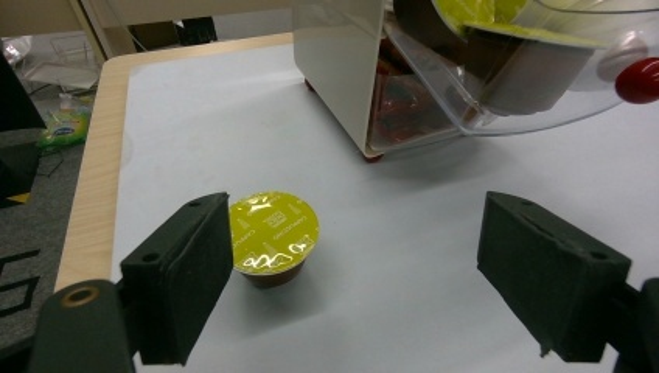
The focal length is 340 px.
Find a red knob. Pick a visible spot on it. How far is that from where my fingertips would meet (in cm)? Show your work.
Where the fingertips would meet: at (360, 206), depth ≈ 11.2 cm
Red knob: at (638, 81), depth ≈ 12.8 cm
Forward = object depth - fingertip depth = 12.8 - 11.2 = 1.6 cm
Right of the fingertips ≈ 10.8 cm
Down from the fingertips ≈ -4.7 cm
Distance = sqrt(forward^2 + right^2 + down^2) = sqrt(1.6^2 + 10.8^2 + (-4.7)^2) = 11.9 cm
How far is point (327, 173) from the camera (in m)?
0.26
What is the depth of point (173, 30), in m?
1.96
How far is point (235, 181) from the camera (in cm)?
24.9
